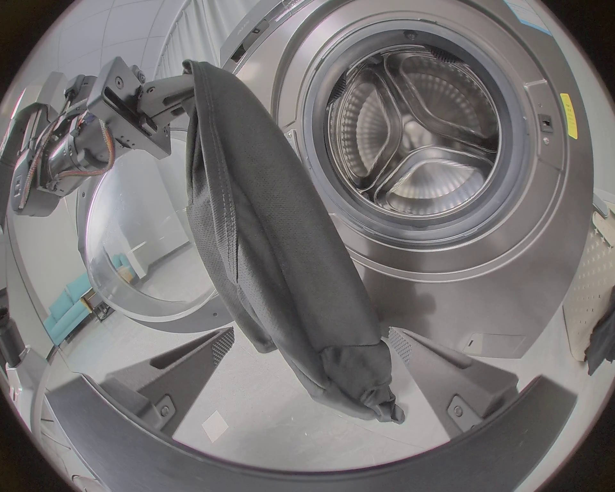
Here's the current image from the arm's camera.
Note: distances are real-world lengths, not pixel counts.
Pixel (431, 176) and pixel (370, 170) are 0.192 m apart.
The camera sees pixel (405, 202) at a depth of 0.460 m.
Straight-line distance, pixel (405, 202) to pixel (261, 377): 0.689 m.
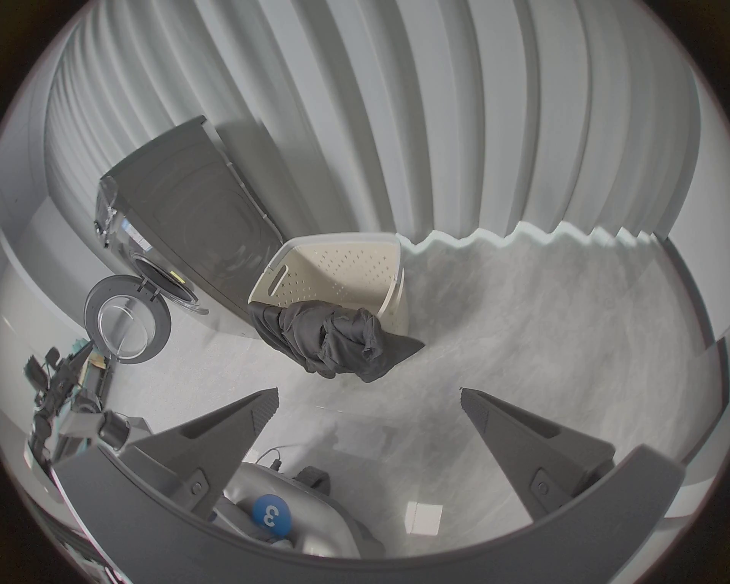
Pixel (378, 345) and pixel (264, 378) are 0.676 m apart.
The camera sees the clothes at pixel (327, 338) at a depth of 0.355 m.
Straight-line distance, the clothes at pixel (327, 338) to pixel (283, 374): 0.518 m.
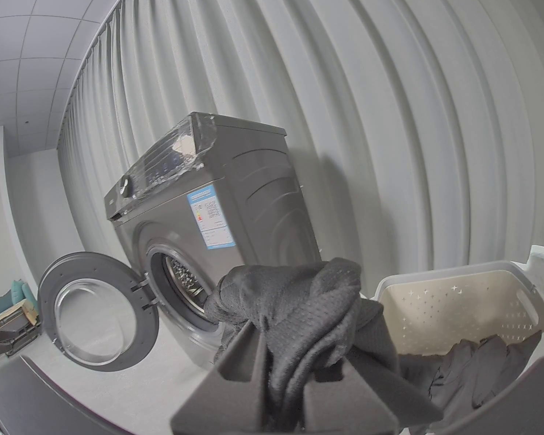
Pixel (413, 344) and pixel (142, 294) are 0.927 m apart.
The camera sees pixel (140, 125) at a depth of 1.075 m.
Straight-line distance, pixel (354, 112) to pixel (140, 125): 1.339 m.
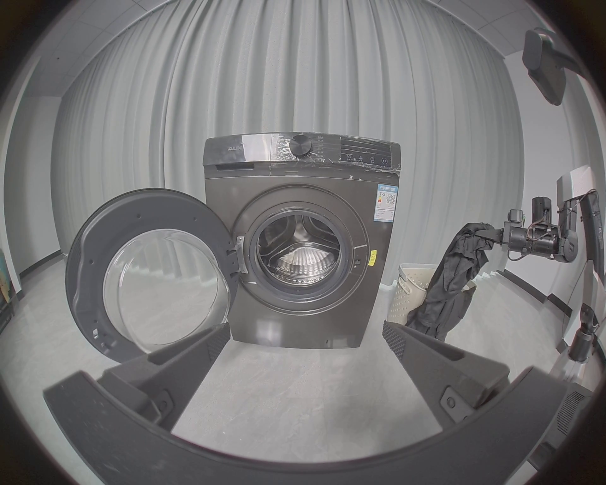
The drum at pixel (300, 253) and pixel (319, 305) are 0.314 m apart.
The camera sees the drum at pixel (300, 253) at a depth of 0.830 m.
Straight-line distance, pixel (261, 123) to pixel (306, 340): 1.194 m.
